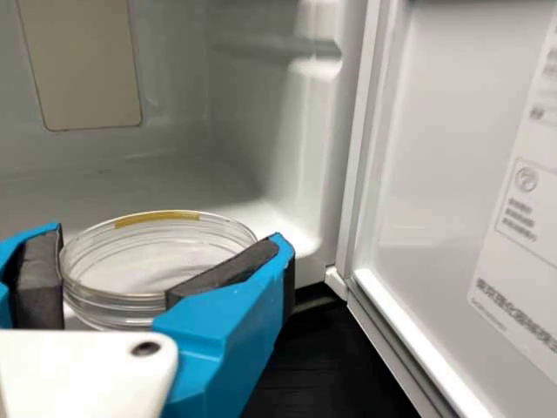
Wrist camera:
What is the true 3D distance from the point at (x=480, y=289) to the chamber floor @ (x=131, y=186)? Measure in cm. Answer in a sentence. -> A string stretched from the point at (x=480, y=289) to the chamber floor @ (x=131, y=186) would measure 36.7cm.
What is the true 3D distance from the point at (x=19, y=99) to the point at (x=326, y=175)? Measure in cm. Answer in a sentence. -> A string stretched from the point at (x=19, y=99) to the point at (x=326, y=175) would measure 35.0cm.
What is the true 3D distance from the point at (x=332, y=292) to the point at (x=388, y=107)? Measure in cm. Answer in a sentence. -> A string stretched from the point at (x=332, y=292) to the point at (x=388, y=107) would measure 17.3cm.
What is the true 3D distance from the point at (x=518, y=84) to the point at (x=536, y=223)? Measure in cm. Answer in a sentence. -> A string stretched from the point at (x=518, y=84) to the point at (x=536, y=223) would measure 5.1cm.
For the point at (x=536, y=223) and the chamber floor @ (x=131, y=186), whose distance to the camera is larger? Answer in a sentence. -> Out of the point at (x=536, y=223) and the chamber floor @ (x=131, y=186), the one further from the camera is the chamber floor @ (x=131, y=186).
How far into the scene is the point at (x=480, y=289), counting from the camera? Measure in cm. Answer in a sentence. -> The distance from the camera to the point at (x=480, y=289) is 17.6cm.
